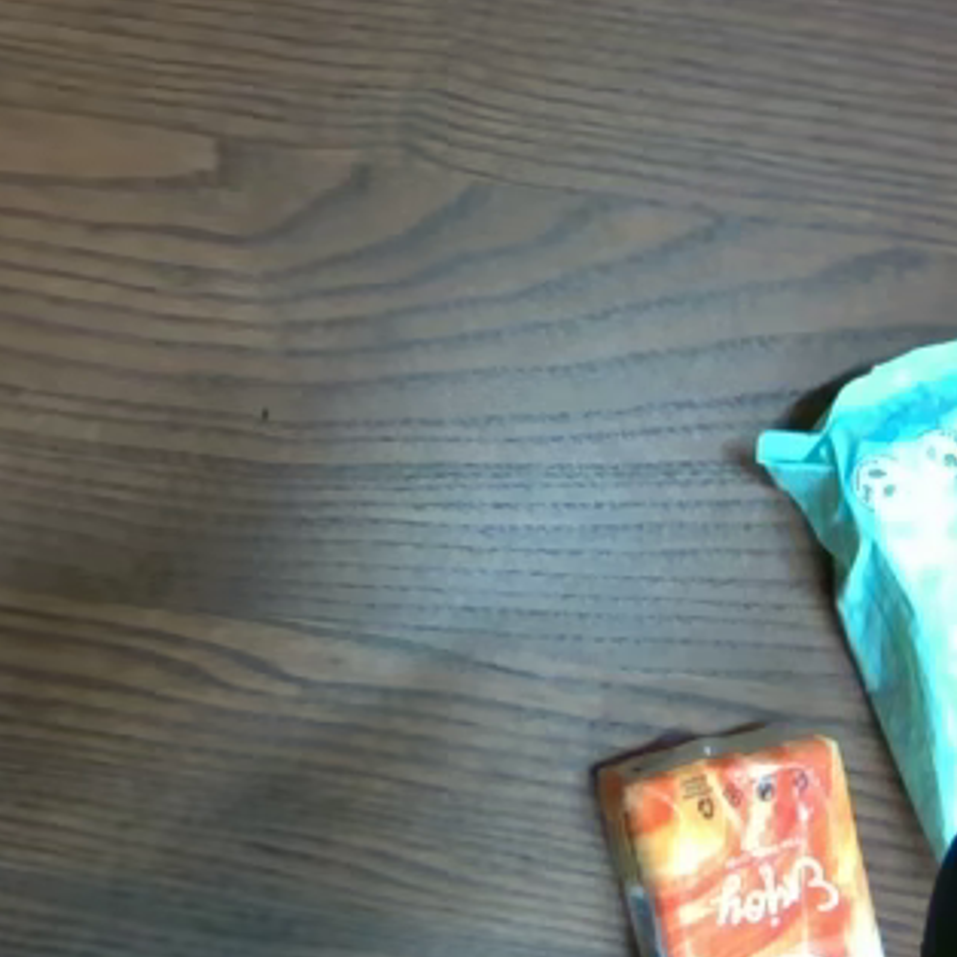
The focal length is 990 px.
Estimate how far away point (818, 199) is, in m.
0.259
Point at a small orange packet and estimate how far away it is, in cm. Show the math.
Position in the image: (726, 809)
Endpoints: (634, 935), (867, 887)
Apparent size = sqrt((867 - 634)**2 + (935 - 887)**2) = 238 px
Physical size ~ 5.4 cm
Depth = focal length * physical size / apparent size = 990 * 5.4 / 238 = 22.5 cm
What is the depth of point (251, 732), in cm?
25.3
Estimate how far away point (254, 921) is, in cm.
25.1
